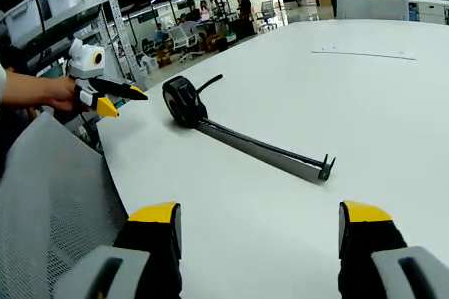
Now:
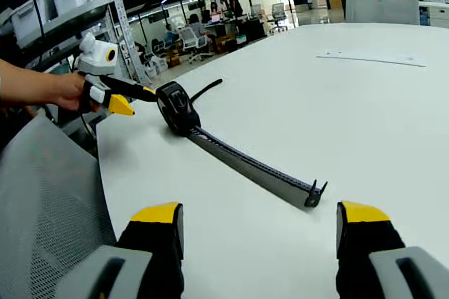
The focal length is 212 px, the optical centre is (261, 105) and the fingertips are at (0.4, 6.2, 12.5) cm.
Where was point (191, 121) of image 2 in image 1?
[199, 113]
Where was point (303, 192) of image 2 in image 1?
[315, 167]
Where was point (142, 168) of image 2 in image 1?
[152, 160]
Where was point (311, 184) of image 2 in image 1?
[322, 160]
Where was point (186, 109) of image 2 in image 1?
[194, 102]
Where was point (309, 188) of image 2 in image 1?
[321, 163]
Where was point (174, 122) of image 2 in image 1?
[182, 115]
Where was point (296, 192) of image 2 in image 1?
[308, 168]
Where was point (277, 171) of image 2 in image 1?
[289, 152]
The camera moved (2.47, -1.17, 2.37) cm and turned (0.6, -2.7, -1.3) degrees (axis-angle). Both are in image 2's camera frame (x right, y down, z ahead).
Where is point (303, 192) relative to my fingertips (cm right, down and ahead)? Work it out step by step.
In image 1: (315, 167)
Lens distortion: small
Corrected for the turn = (315, 167) rotated by (-0.6, 2.7, 1.3) degrees = (324, 172)
Shift in x = 324 - 303 = 21 px
Pixels from centre = 324 - 261 = 63 px
Depth = (focal length * move right - pixels from centre * move ahead) / shift = (212 * 2.47 - 63 * 2.37) / 21 = (523.64 - 149.31) / 21 = 374.33 / 21 = 17.8 cm
Right of the camera: about 3.8 cm
Down from the camera: about 7.9 cm
Offset = (right, down, depth) - fingertips = (3.8, 7.9, 17.8) - (0.4, 6.2, 12.5) = (3.4, 1.7, 5.3) cm
Would the fingertips close on that exact spot? no
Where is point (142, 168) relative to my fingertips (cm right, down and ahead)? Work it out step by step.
In image 1: (152, 160)
Lens distortion: too large to triangulate
Estimated depth: about 28.0 cm
Right of the camera: about -18.4 cm
Down from the camera: about 9.7 cm
Offset = (right, down, depth) - fingertips = (-18.4, 9.7, 28.0) - (0.4, 6.2, 12.5) = (-18.8, 3.5, 15.5) cm
Would the fingertips close on that exact spot? no
